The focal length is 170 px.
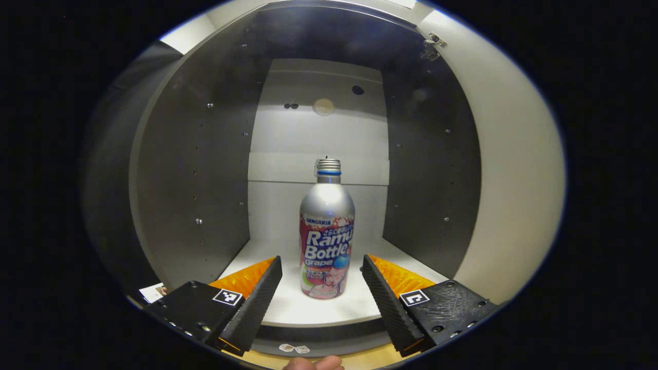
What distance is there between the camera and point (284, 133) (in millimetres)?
330

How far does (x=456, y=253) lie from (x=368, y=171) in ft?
0.879

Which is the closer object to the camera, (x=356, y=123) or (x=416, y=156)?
(x=416, y=156)

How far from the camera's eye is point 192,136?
12.6 cm

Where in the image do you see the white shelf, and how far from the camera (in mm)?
(289, 307), 135 mm

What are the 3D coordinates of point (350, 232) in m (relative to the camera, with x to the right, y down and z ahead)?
(0.024, 0.054, 0.162)

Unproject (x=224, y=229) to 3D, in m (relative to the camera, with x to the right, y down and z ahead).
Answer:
(-0.165, 0.078, 0.217)

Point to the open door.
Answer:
(514, 180)

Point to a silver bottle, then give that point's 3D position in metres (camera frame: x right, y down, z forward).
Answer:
(327, 236), at (0.000, 0.053, 0.149)

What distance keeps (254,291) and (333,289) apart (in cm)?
11.6

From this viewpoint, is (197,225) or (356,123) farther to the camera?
(356,123)

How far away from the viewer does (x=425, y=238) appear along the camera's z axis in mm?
240

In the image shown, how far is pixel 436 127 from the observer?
8.50 inches

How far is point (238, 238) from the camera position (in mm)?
272

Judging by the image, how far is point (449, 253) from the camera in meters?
0.178

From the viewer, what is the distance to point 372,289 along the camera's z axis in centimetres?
10.6

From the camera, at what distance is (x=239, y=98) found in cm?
22.0

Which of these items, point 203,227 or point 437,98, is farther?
point 437,98

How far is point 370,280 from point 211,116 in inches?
10.65

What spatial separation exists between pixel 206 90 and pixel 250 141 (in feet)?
0.652
